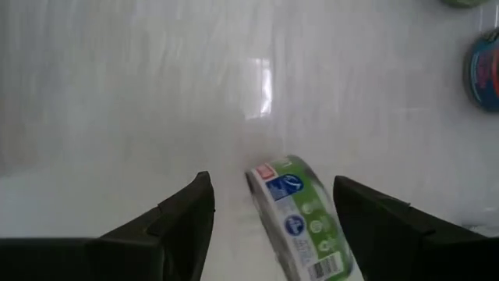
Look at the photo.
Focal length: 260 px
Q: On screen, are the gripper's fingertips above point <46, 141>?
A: No.
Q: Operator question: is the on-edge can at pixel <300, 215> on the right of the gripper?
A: yes
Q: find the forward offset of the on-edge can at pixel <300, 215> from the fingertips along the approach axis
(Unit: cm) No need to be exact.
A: The forward distance from the fingertips along the gripper's axis to the on-edge can at pixel <300, 215> is 2 cm.
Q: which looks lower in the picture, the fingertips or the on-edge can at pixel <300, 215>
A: The on-edge can at pixel <300, 215> is lower in the picture.
